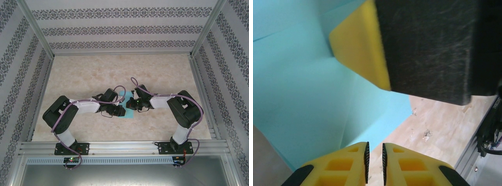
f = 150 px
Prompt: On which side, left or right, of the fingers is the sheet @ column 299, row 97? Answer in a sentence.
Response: To bring the tool in line with the sheet @ column 299, row 97, nudge it left.

